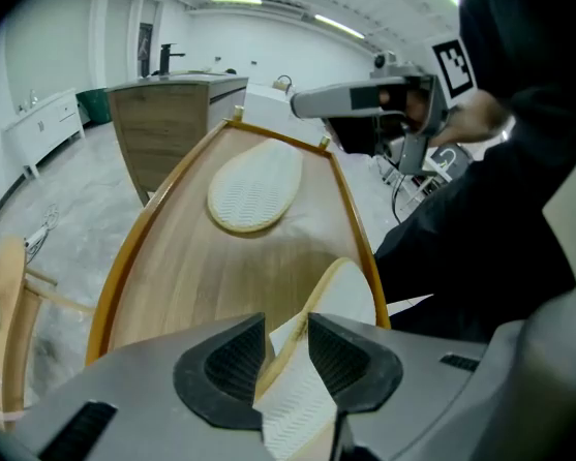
Q1. Depth of the spot at pixel [224, 248] from the viewer, in centimetres?
A1. 15.9

Q2. how far away is the dark cabinet at pixel [167, 113] from the camera in this shot
(in centimetres)
A2. 42.0

Q3. Between the spot at pixel [360, 266] and the dark cabinet at pixel [167, 113], how far is it, in centimetres?
A3. 77.3

Q4. What's the distance to the spot at pixel [235, 314] from the camera position, in centimetres?
A4. 12.6

Q5. I'd like the distance from the camera to the spot at pixel [406, 206]. (in centimetres)
A5. 209.9

Q6. In this picture, how far from the camera is the spot at pixel [395, 159], in centimetres?
A6. 15.6

Q7. How far is the spot at pixel [198, 162] from where the picture was taken, in centimetres?
A7. 21.7

Q8. Depth of the spot at pixel [360, 266] from the viewer, in centimetres?
A8. 21.3

